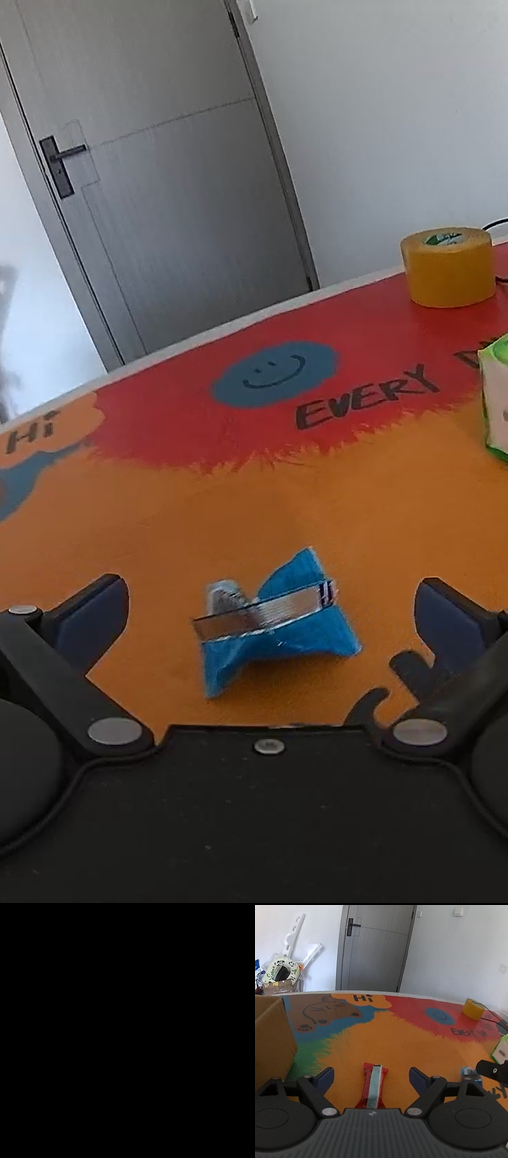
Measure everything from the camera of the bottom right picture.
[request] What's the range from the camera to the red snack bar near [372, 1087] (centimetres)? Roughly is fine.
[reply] About 16 centimetres.
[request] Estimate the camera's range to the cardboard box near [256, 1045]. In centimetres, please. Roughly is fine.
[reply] 9 centimetres from the camera.
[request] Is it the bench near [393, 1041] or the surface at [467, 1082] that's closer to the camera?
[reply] The surface at [467, 1082] is closer to the camera.
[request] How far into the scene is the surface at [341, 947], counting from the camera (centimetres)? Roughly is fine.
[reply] 142 centimetres.
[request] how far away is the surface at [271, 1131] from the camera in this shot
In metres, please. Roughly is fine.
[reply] Around 0.03 metres.
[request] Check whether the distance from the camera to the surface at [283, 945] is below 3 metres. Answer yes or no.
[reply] yes
